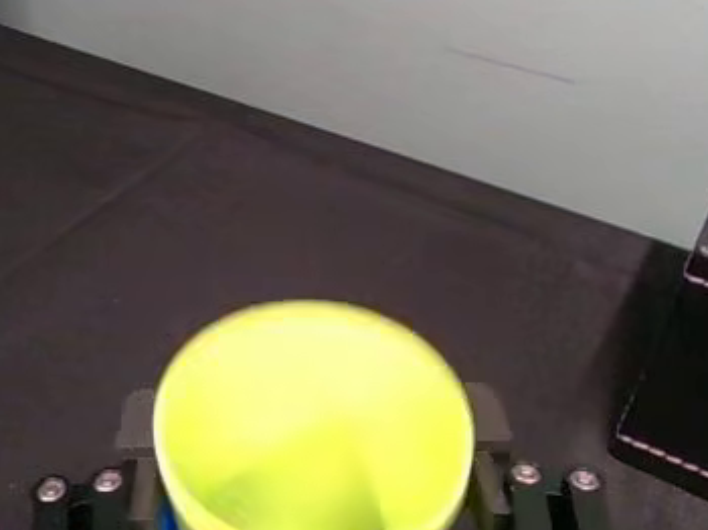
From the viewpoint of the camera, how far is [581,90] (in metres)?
0.66

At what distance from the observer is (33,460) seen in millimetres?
276

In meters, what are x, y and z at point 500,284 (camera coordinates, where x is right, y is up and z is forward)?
(0.066, -0.008, 0.377)

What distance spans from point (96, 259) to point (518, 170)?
1.496 ft

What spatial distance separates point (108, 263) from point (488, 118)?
43.8cm

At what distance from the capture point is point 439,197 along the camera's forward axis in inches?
16.89

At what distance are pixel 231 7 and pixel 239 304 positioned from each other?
527 mm

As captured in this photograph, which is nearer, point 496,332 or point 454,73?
point 496,332

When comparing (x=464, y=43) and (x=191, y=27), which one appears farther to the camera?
(x=191, y=27)

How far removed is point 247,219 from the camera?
401mm

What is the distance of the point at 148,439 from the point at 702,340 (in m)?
0.18

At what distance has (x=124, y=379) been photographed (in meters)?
0.31

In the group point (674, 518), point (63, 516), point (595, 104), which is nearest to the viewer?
point (63, 516)

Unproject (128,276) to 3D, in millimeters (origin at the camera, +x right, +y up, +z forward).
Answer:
(-104, -5, 359)

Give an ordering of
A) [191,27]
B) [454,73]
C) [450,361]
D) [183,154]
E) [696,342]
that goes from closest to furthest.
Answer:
[696,342], [450,361], [183,154], [454,73], [191,27]

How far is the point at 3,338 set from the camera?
1.052 feet

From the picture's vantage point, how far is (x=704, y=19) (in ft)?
1.93

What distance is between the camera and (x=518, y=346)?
346mm

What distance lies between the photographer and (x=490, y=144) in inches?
28.62

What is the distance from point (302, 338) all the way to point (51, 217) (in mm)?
254

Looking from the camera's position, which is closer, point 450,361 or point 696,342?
point 696,342

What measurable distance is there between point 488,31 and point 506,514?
1.874ft

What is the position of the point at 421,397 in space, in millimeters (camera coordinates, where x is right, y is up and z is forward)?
(14, -28, 175)
